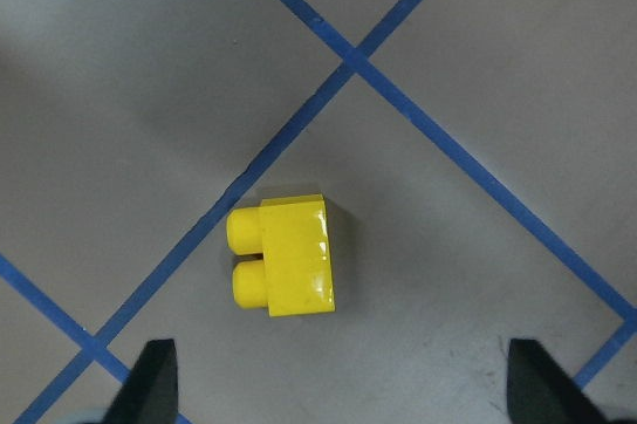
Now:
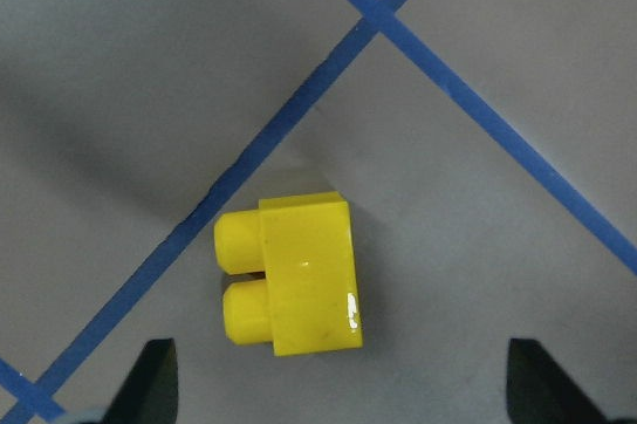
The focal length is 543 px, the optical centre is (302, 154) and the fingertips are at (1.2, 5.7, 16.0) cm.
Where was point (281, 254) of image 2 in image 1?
[275, 241]
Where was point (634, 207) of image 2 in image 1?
[561, 210]
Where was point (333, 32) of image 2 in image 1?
[320, 73]
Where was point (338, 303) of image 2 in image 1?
[317, 279]
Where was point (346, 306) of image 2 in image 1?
[322, 281]
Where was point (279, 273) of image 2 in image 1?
[273, 255]
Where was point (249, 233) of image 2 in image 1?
[252, 224]
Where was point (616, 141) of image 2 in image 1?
[546, 157]
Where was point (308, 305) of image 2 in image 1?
[294, 279]
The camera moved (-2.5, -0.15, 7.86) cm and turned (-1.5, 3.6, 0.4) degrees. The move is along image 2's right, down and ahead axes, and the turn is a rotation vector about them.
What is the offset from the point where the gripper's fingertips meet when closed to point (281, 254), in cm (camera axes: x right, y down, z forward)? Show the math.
Same point in image 1: (275, 241)
Lens distortion: small
Corrected for the turn = (275, 241) rotated by (1.5, -3.6, -0.4) degrees = (241, 227)
Disparity in x = 241 - 281 = -40 px
Pixels from centre = 241 - 302 = -61 px
Depth = (focal length * move right - pixels from centre * move ahead) / disparity = (543 * (-2.5) - (-61) * 7.86) / (-40) = (-1357.5 - (-479.46)) / (-40) = -878.04 / (-40) = 22.0 cm
Right of the camera = (x - centre x) * depth / focal length = (281 - 302) * 22.0 / 543 = -0.9 cm
Down from the camera = (y - centre y) * depth / focal length = (254 - 154) * 22.0 / 543 = 4.1 cm
Offset = (right, down, depth) - fingertips = (-0.9, 4.1, 22.0) - (1.2, 5.7, 16.0) = (-2.1, -1.6, 6.0) cm
Between the fingers? no
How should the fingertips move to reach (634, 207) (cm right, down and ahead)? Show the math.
Same point in image 1: (561, 210)
Lens distortion: small
Corrected for the turn = (561, 210) rotated by (1.5, -3.6, -0.4) degrees = (520, 193)
Disparity in x = 520 - 634 = -114 px
Pixels from centre = 520 - 302 = 218 px
Depth = (focal length * move right - pixels from centre * move ahead) / disparity = (543 * (-2.5) - 218 * 7.86) / (-114) = (-1357.5 - 1713.48) / (-114) = -3070.98 / (-114) = 26.9 cm
Right of the camera = (x - centre x) * depth / focal length = (634 - 302) * 26.9 / 543 = 16.4 cm
Down from the camera = (y - centre y) * depth / focal length = (207 - 154) * 26.9 / 543 = 2.6 cm
Offset = (right, down, depth) - fingertips = (16.4, 2.6, 26.9) - (1.2, 5.7, 16.0) = (15.2, -3.1, 10.9) cm
Between the fingers? no
